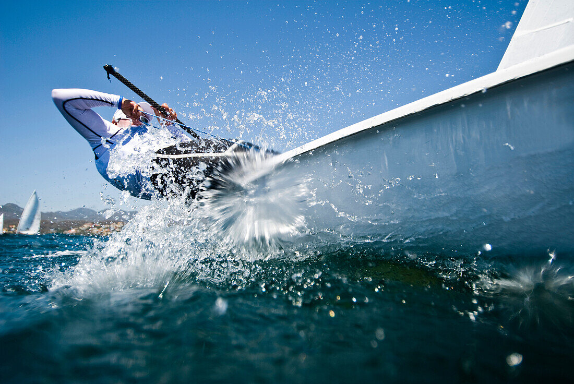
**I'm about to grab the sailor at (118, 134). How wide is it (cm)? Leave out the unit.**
43.9

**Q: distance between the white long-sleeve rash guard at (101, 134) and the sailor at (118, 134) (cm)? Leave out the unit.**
10.2

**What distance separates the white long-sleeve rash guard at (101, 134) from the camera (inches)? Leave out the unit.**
67.3

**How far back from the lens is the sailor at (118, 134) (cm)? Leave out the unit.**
170.7

